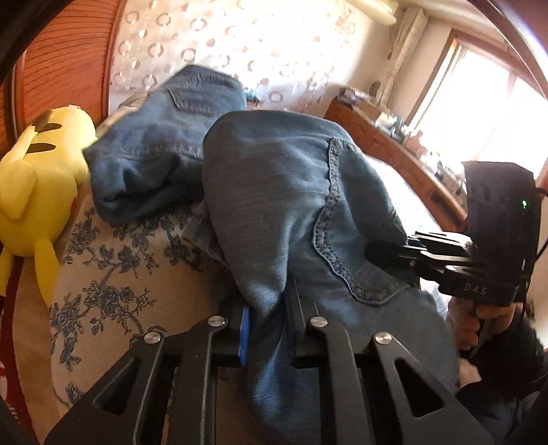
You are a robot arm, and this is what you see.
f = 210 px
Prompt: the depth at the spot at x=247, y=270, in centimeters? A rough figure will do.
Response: That's 10 centimeters.

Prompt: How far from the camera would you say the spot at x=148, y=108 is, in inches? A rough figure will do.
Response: Estimated at 6 inches.

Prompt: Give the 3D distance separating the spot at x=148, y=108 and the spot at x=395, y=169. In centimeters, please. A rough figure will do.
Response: Best guess: 166 centimeters.

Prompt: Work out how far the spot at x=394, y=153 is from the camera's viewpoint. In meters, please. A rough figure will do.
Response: 1.35 meters or so.

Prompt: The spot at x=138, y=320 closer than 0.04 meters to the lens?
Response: no

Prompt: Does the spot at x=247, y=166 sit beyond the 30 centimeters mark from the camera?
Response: no

